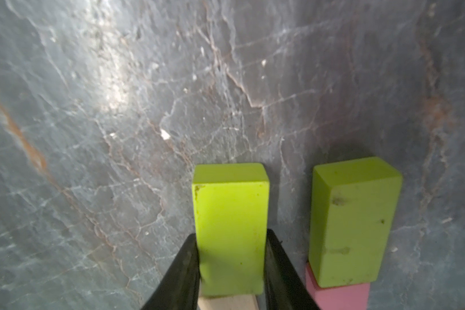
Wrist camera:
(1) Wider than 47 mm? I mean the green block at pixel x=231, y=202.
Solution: No
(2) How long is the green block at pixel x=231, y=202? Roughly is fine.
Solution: 62 mm
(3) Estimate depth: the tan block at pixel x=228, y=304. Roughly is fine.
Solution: 100 mm
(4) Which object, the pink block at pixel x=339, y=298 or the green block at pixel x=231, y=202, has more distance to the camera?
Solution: The pink block
